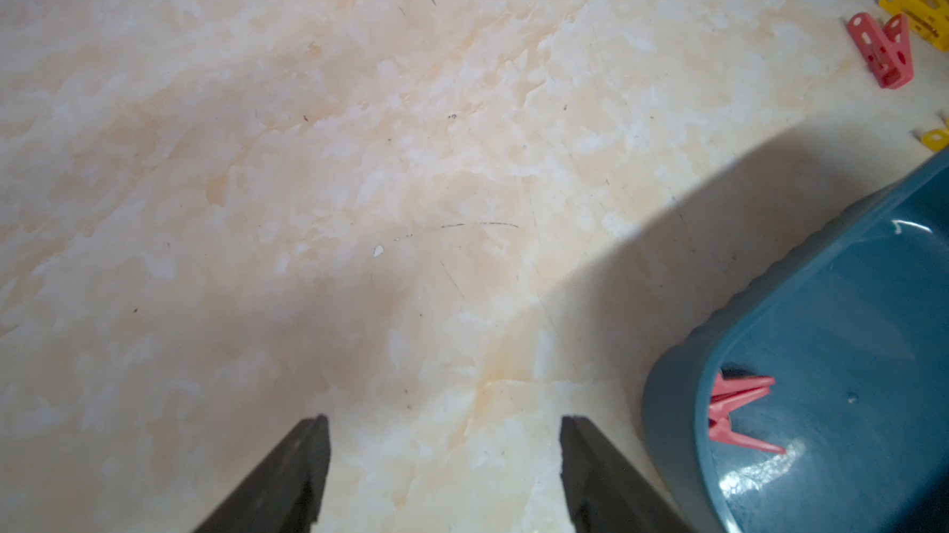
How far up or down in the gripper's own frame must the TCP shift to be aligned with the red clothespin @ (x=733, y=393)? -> Down by 0.066 m
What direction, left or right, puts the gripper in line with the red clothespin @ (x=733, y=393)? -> Right
